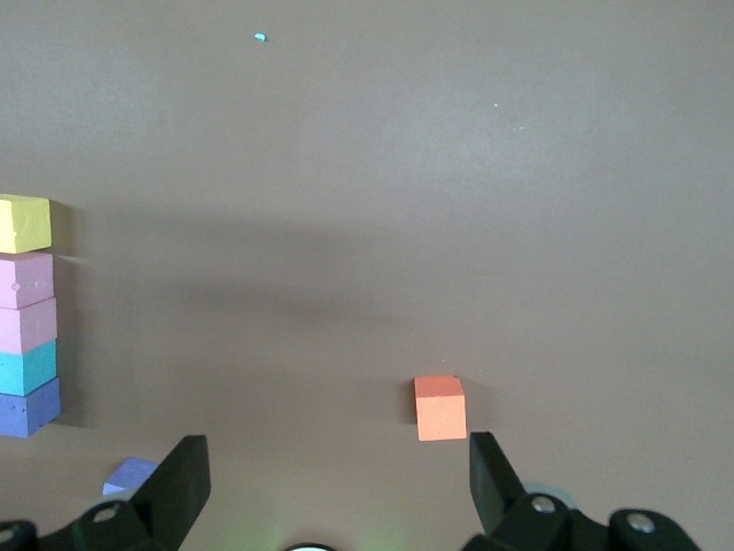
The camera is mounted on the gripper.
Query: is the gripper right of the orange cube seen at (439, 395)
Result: no
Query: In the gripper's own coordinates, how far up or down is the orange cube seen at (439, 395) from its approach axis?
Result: 0.132 metres down
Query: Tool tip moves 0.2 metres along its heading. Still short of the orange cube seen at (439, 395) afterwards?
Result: yes
